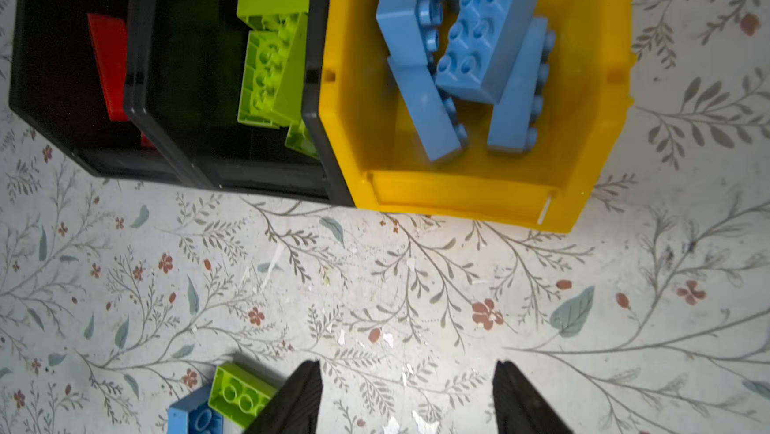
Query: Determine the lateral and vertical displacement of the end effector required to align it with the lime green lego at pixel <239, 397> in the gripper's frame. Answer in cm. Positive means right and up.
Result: -13.3, -13.5
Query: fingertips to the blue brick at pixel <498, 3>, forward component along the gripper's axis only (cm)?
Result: 10.4
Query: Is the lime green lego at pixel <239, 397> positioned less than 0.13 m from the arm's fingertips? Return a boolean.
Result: False
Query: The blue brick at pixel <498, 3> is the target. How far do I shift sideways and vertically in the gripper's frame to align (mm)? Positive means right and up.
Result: 40, 106
